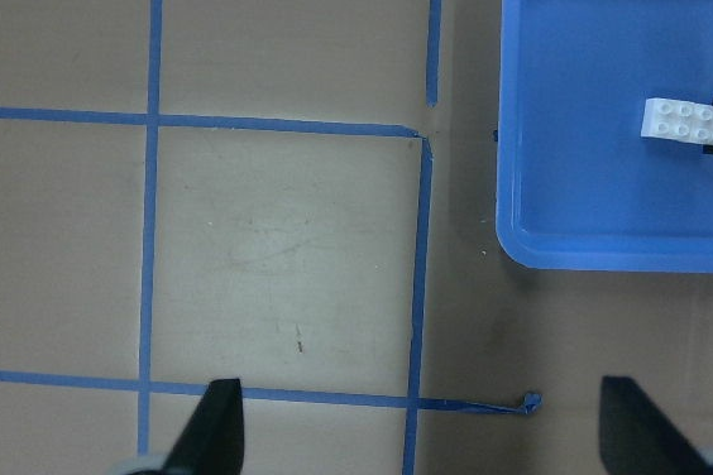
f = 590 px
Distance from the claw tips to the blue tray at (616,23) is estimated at 16.8 inches.
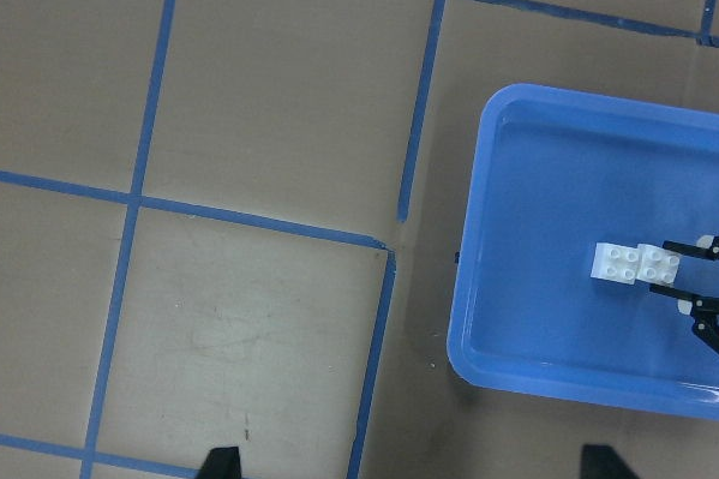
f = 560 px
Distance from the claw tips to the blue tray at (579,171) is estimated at 16.4 inches.
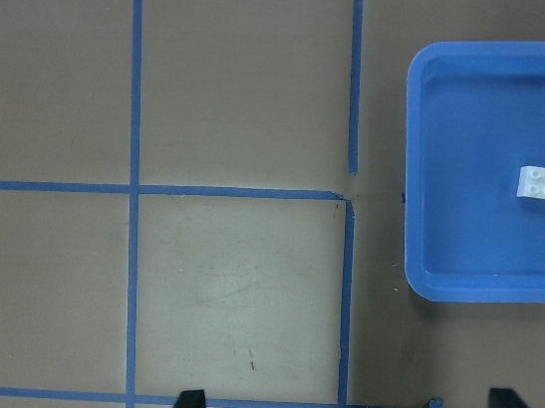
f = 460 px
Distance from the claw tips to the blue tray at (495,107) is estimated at 16.9 inches.
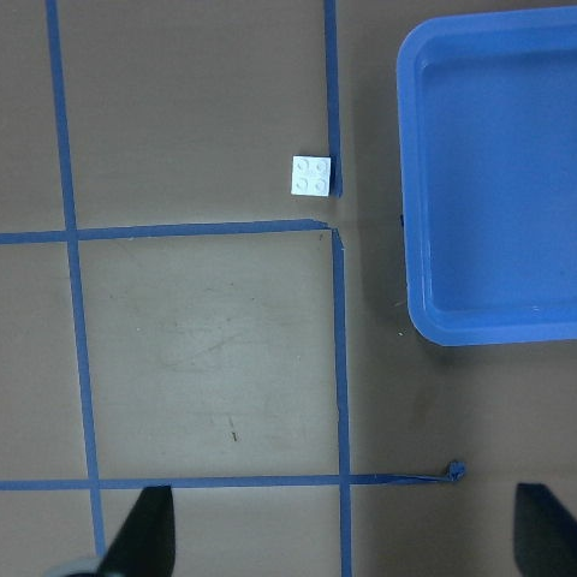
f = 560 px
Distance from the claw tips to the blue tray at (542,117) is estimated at 16.6 inches.
